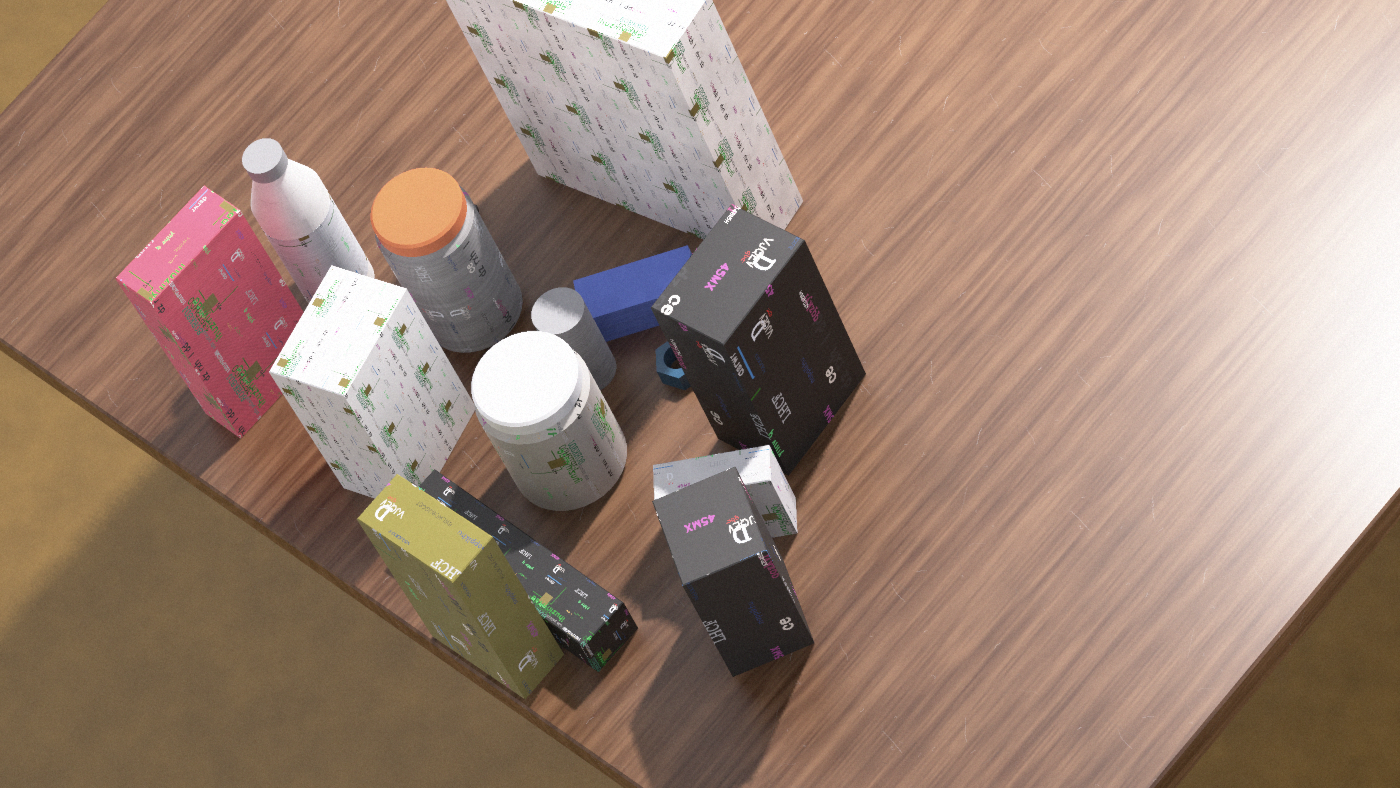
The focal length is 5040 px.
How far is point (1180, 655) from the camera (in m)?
3.363
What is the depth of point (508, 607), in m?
3.411
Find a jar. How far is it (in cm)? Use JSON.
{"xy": [446, 259], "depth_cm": 354.6}
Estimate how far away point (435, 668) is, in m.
4.576
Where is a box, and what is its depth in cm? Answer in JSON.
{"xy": [215, 308], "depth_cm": 356.7}
